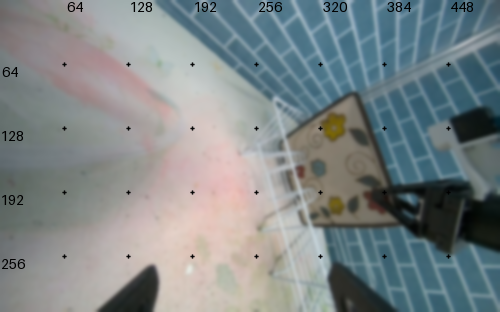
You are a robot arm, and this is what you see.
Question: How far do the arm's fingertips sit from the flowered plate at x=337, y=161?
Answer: 12.8 inches

